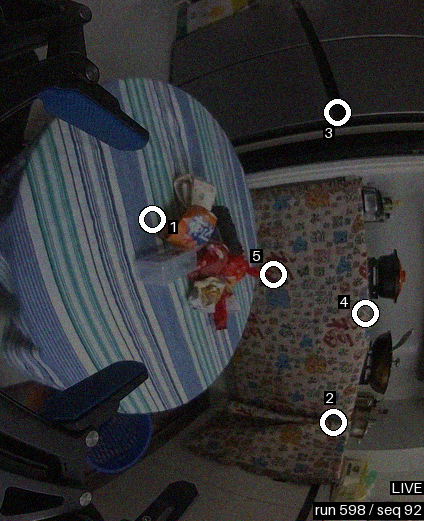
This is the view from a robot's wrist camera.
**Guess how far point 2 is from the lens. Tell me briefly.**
The z-distance from the camera to point 2 is 78.1 cm.

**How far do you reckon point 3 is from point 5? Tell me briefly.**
The estimated distance from point 5 to point 3 is 63.8 cm.

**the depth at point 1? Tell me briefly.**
The camera's distance to point 1 comes out to 40.2 cm.

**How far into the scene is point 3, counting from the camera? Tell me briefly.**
The distance from the camera to point 3 is 67.6 cm.

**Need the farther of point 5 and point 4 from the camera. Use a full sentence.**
As for point 5 and point 4, the farther away is point 5.

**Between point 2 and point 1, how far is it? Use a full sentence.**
In the real scene, point 1 and point 2 are separated by 100.6 cm, point to point.

